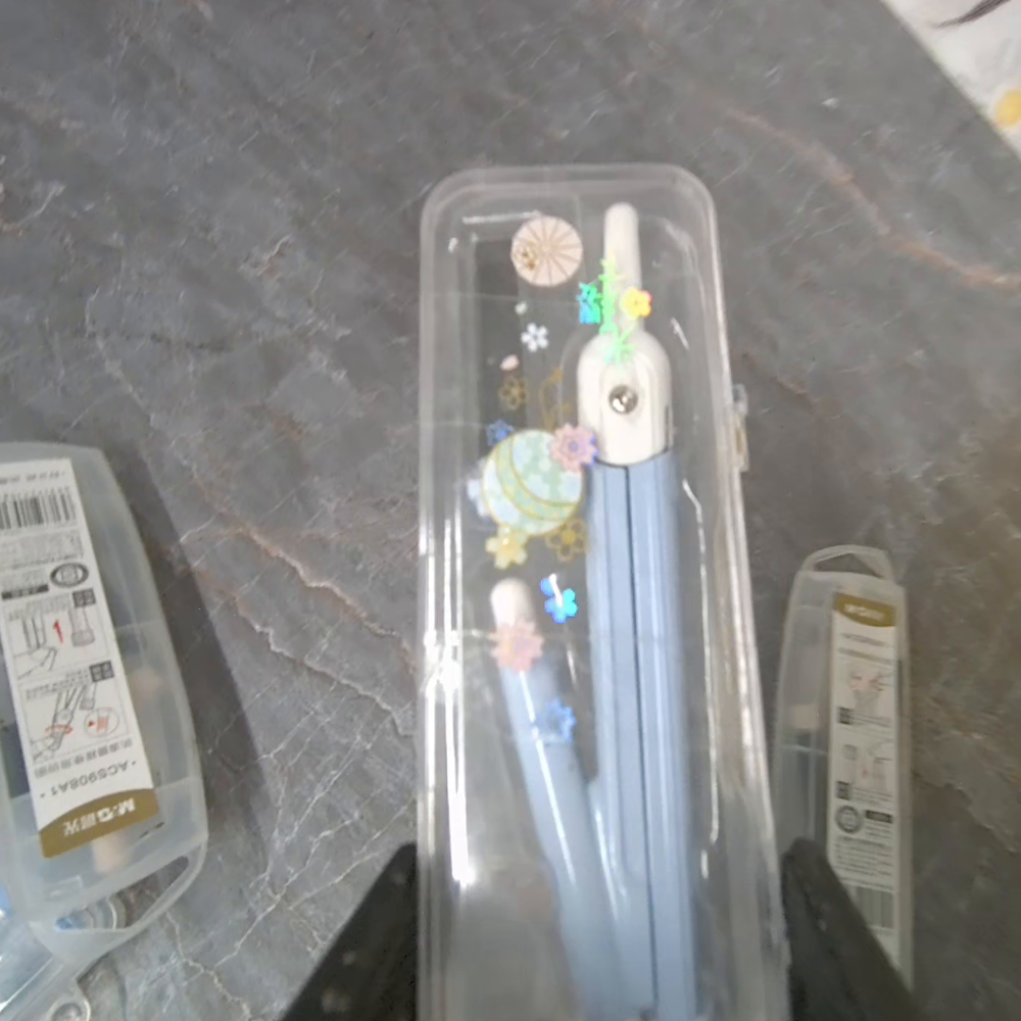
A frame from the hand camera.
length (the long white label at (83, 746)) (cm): 11.2
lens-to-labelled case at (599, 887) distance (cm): 9.5
